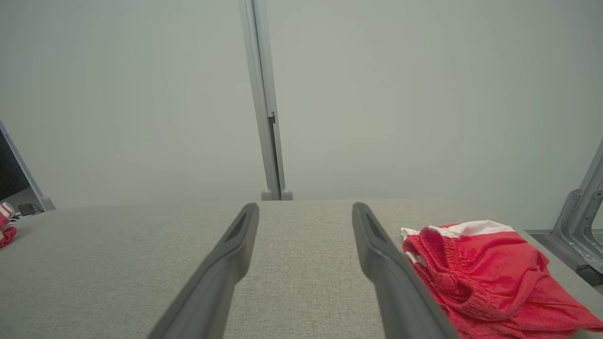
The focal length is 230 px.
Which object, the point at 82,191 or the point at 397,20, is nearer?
the point at 397,20

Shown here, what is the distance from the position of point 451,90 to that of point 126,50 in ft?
3.090

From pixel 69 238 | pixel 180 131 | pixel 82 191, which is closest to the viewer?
pixel 69 238

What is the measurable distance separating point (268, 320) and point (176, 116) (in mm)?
725

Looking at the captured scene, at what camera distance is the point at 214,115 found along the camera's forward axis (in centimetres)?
73.1

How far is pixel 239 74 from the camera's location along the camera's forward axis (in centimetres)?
67.2

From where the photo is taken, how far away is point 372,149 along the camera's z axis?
2.387ft

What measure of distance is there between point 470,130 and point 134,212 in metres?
0.899

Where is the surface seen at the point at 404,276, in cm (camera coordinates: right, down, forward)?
(3.1, 2.7, 7.0)

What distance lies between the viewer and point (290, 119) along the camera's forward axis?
0.714 meters

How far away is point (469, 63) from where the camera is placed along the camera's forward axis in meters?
0.595

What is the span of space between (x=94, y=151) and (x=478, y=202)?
4.454 feet

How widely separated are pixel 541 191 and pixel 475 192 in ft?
0.684

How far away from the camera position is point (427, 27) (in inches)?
22.51

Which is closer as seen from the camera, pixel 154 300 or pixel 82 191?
pixel 154 300

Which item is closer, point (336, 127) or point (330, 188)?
point (336, 127)

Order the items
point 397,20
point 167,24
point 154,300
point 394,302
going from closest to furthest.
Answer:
point 394,302 < point 154,300 < point 397,20 < point 167,24

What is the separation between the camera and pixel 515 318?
202mm

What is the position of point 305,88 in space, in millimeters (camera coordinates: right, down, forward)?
(10, -288, 669)

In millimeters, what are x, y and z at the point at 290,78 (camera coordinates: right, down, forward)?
(-30, -313, 661)

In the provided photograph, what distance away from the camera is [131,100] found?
72.8 cm

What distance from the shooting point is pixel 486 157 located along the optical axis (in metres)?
0.698

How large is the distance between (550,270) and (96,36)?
1143 mm
